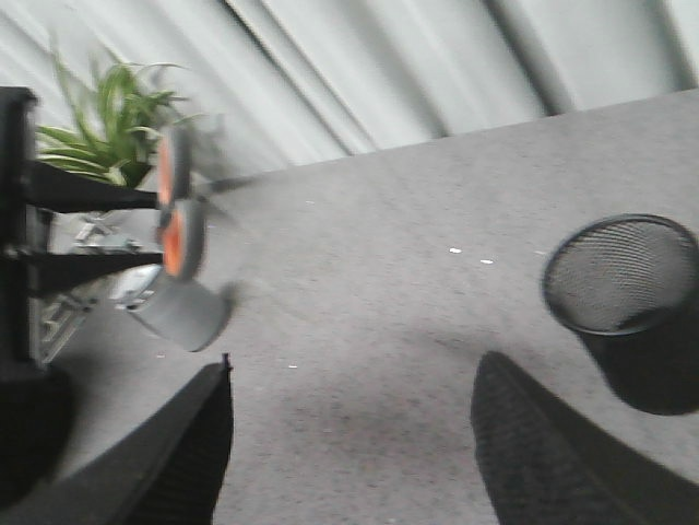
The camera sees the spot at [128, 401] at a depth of 31.2 inches.
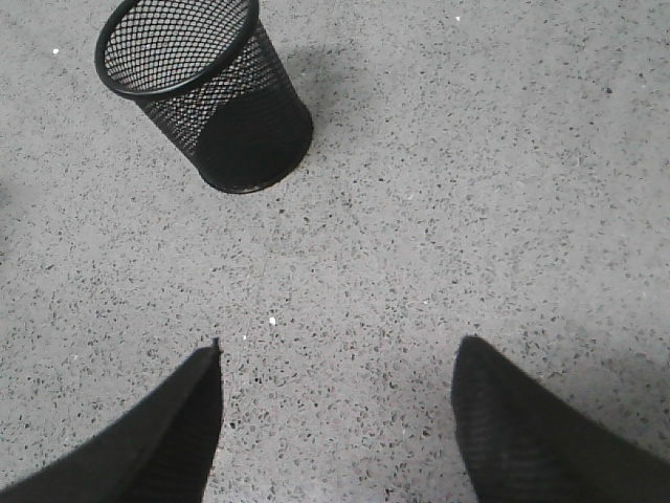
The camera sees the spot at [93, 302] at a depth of 12.5 inches.
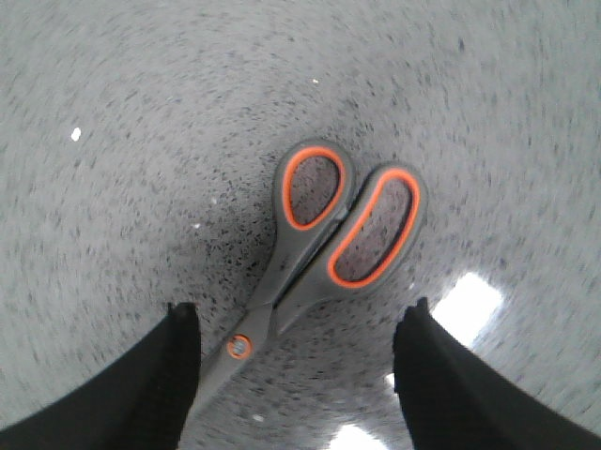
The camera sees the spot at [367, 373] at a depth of 8.8 inches.
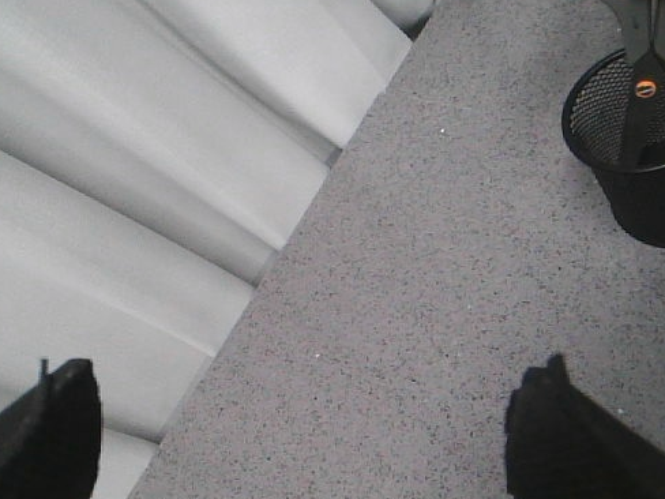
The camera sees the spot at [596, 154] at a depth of 15.8 inches.
